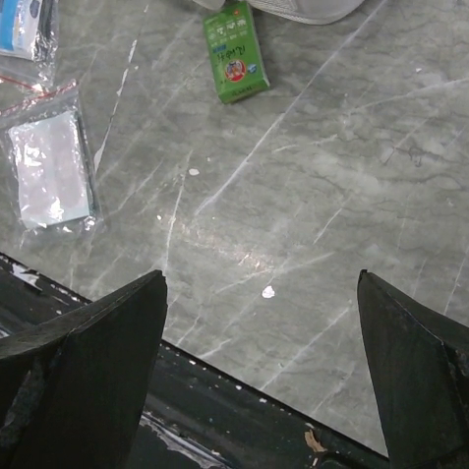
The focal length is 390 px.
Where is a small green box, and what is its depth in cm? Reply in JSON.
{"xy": [229, 29], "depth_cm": 26.3}
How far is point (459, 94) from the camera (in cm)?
24.3
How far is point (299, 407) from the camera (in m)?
0.282
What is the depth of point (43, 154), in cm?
32.0
